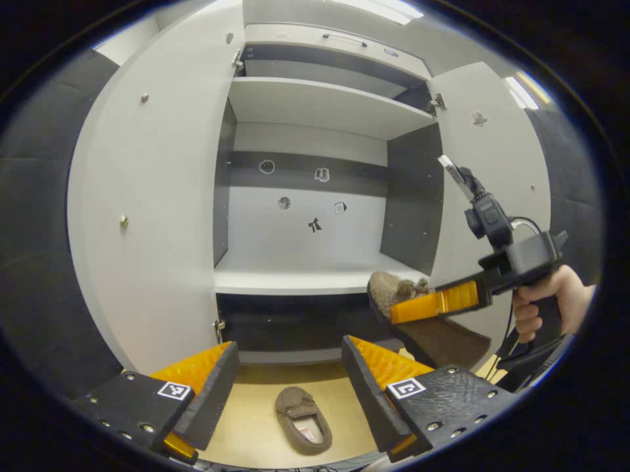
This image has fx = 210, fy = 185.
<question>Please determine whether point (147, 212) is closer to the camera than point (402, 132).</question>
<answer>Yes.</answer>
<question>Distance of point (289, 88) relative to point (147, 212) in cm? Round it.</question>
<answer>~44cm.</answer>
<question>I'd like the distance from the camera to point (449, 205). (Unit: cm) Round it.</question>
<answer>~40cm.</answer>
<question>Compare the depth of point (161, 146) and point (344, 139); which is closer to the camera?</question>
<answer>Point (161, 146).</answer>
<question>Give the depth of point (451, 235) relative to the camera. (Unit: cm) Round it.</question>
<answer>~39cm.</answer>
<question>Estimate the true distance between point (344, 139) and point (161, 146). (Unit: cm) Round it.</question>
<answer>~62cm.</answer>
